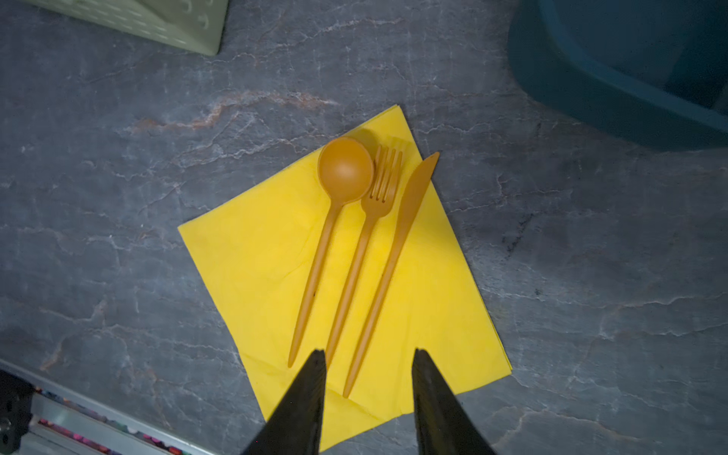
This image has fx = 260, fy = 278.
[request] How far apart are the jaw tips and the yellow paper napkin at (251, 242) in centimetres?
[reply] 15.0
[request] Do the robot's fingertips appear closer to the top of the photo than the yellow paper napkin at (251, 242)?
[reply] no
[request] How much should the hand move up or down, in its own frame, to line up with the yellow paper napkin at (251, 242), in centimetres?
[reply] 2.1 down
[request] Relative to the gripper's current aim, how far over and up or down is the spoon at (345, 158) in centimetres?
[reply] 1.3 left and 4.3 up
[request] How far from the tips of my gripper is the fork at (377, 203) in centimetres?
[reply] 11.2
